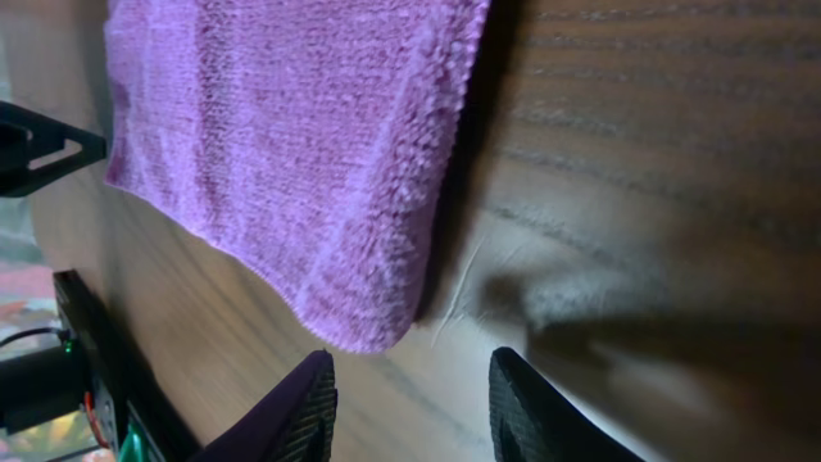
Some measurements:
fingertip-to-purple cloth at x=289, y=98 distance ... 4 inches.
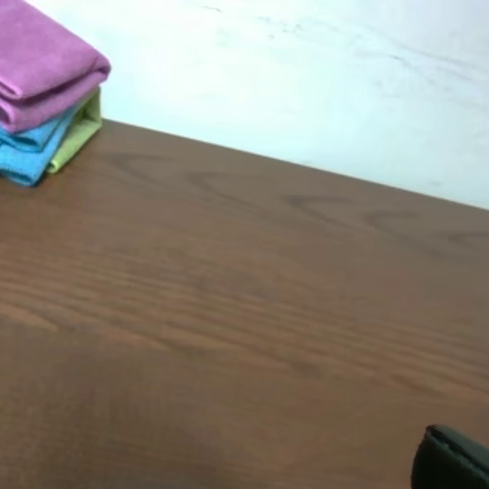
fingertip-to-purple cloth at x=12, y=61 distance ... 16 inches.
